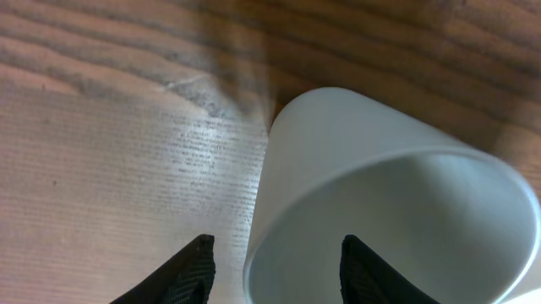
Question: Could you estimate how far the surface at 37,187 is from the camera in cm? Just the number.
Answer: 15.0

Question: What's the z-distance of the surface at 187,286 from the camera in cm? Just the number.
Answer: 7.5

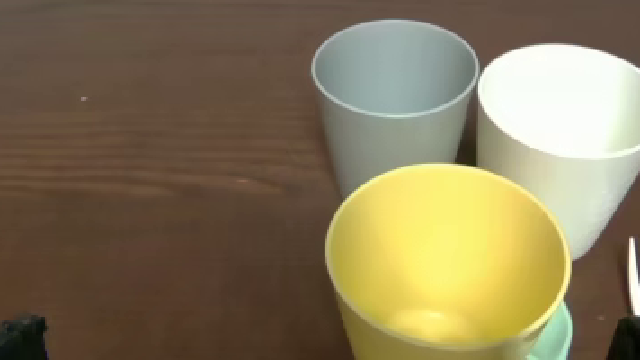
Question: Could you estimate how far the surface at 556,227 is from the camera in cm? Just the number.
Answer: 19.1

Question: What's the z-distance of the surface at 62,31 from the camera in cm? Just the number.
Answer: 46.9

